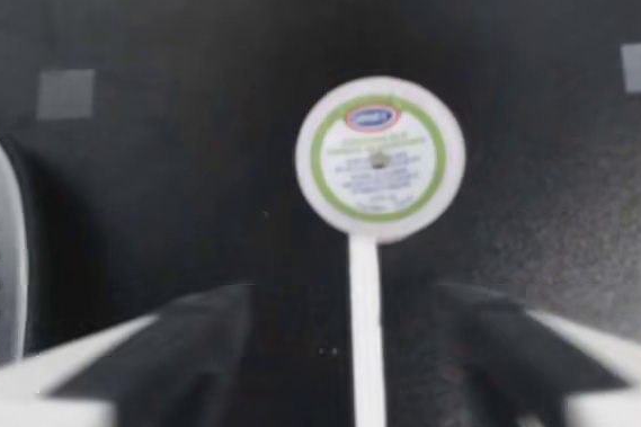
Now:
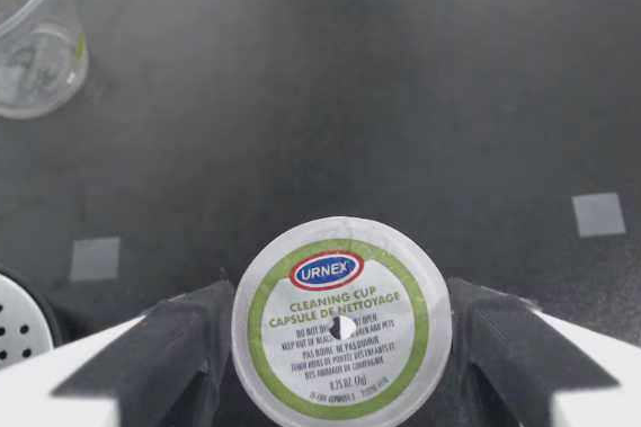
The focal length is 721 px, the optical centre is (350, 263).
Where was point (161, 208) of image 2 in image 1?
[143, 37]
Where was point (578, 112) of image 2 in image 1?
out of view
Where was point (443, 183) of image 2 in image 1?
[473, 21]
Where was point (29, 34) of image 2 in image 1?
out of view
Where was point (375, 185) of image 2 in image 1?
[395, 20]
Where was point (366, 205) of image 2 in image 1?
[383, 44]
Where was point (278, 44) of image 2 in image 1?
out of view
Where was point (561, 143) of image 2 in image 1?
out of view
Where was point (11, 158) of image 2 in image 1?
out of view
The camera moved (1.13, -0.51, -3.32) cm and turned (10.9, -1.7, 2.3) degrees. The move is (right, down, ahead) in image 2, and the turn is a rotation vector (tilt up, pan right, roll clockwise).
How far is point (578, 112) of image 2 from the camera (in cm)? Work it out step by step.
Same point in image 1: out of view, so can't triangulate
Estimated depth ≈ 31.4 cm
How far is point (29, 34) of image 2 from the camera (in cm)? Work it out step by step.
Same point in image 1: out of view, so can't triangulate
Estimated depth ≈ 27.4 cm
